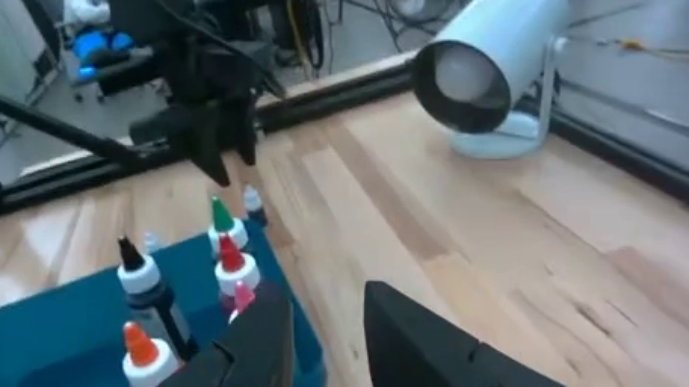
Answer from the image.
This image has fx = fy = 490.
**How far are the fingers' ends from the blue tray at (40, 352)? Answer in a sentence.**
It's 395 millimeters.

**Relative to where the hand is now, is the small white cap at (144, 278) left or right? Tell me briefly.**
Left, judging by the image.

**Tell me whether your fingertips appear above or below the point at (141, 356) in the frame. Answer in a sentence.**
In the frame, the fingertips are above the point at (141, 356).

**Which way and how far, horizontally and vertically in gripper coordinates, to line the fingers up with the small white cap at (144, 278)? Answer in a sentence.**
Shift 106 millimeters left and 106 millimeters down.

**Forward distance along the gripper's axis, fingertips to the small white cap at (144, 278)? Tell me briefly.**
Close to 209 millimeters.

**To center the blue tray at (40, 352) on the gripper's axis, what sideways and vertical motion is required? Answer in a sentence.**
The gripper should go 220 millimeters left and 204 millimeters down.

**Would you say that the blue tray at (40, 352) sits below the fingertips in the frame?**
Yes.

